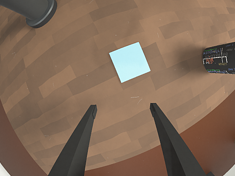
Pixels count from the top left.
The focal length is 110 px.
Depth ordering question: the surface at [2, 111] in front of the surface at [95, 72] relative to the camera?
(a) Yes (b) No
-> b
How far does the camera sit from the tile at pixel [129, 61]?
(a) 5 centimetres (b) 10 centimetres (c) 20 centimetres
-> c
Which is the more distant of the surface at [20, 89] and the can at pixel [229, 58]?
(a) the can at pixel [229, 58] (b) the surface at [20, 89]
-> b
